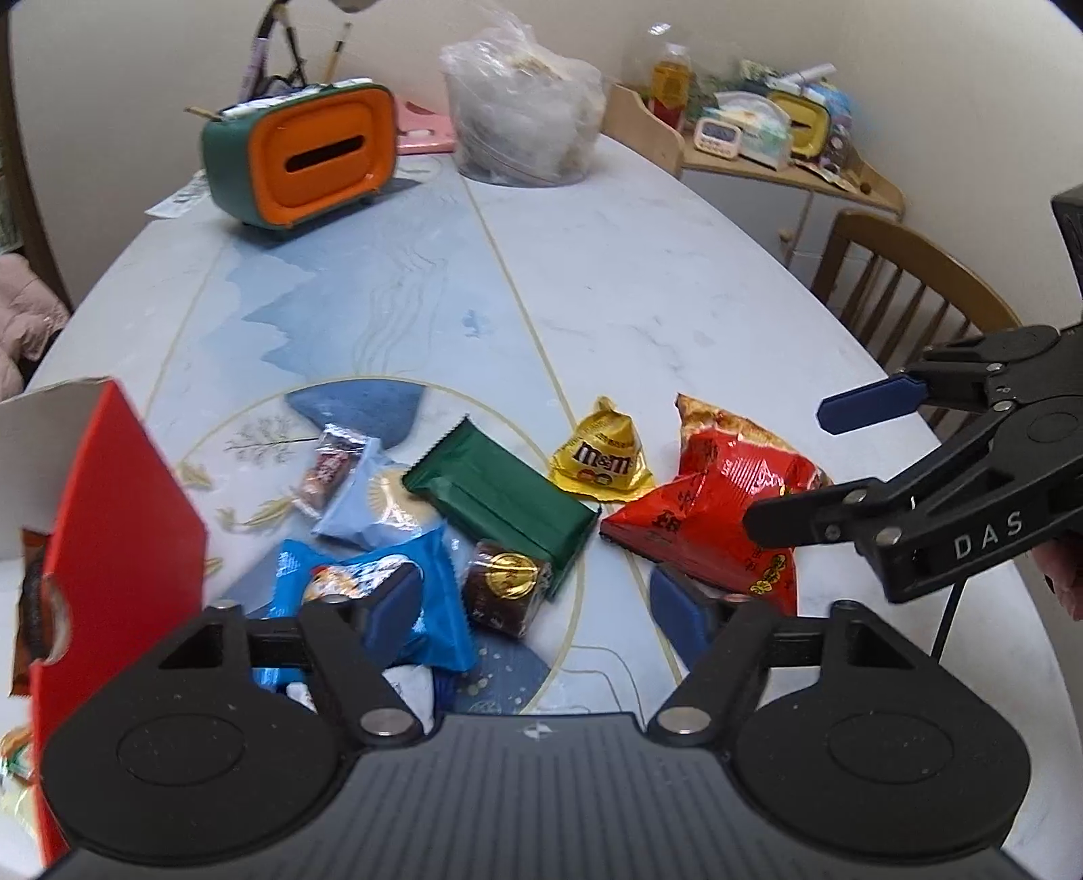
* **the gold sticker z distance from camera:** 0.200 meters
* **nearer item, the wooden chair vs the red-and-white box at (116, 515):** the red-and-white box
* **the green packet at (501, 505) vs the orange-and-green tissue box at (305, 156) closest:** the green packet
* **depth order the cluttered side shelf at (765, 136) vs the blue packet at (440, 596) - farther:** the cluttered side shelf
